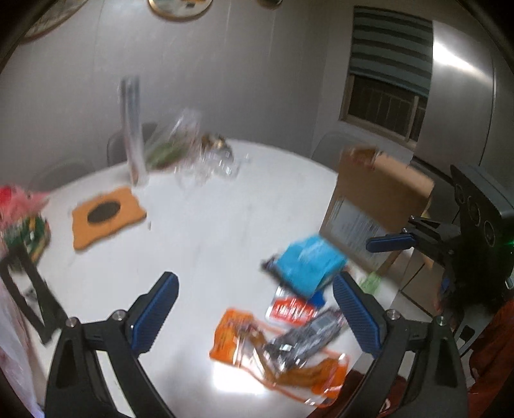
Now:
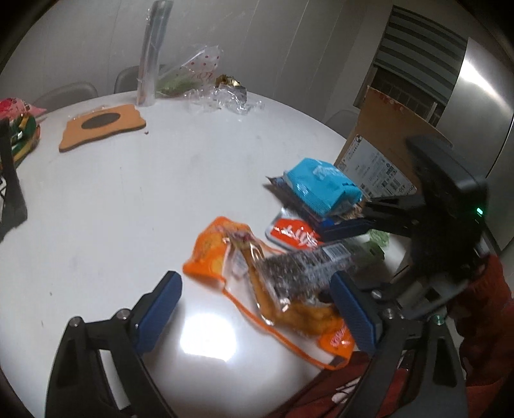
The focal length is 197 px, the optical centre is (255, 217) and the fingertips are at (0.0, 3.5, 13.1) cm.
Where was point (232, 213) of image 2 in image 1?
[238, 302]
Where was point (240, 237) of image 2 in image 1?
[245, 330]
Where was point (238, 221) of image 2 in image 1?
[243, 309]
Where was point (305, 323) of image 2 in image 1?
[299, 380]
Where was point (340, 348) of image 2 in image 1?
[328, 393]
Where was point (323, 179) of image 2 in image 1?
[306, 265]
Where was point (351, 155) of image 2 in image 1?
[337, 214]
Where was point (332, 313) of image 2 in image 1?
[320, 370]
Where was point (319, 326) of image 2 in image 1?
[311, 380]
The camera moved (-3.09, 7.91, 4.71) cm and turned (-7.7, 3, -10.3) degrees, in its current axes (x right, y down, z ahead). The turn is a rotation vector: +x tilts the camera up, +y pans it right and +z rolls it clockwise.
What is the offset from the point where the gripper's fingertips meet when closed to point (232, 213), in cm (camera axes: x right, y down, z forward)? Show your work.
Match in image 1: (238, 302)
Lens distortion: too large to triangulate
Depth ≈ 21.4 cm
Right of the camera = (x - centre x) * depth / focal length = (232 - 255) * 21.4 / 197 = -2.5 cm
Down from the camera = (y - centre y) * depth / focal length = (213 - 217) * 21.4 / 197 = -0.4 cm
Offset = (right, down, depth) - fingertips = (-2.5, -0.4, 21.4) - (0.0, 3.5, 13.1) = (-2.5, -3.9, 8.3) cm
Is that point where the fingertips would close? no
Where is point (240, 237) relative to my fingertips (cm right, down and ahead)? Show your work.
Match in image 1: (245, 330)
Lens distortion: too large to triangulate
Depth ≈ 16.9 cm
Right of the camera = (x - centre x) * depth / focal length = (240 - 255) * 16.9 / 197 = -1.3 cm
Down from the camera = (y - centre y) * depth / focal length = (237 - 217) * 16.9 / 197 = 1.7 cm
Offset = (right, down, depth) - fingertips = (-1.3, 1.7, 16.9) - (0.0, 3.5, 13.1) = (-1.3, -1.8, 3.8) cm
Is that point where the fingertips would close? no
